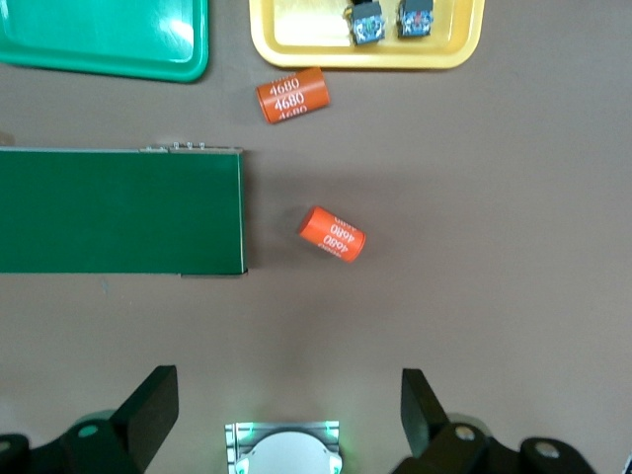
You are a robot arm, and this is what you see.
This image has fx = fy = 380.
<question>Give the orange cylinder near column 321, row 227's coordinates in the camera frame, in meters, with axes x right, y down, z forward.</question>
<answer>0.004, -0.014, 0.493</answer>
